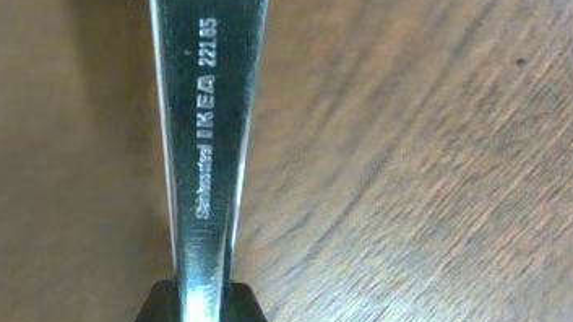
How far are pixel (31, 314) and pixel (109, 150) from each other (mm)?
Around 56 millimeters.
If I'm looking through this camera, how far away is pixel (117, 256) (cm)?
Around 11 centimeters.
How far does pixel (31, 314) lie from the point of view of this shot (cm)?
Around 12 centimeters.
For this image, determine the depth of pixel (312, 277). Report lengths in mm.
Around 113 millimeters.
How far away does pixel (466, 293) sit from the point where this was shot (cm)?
Around 11 centimeters.
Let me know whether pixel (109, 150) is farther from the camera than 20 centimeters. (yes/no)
No.
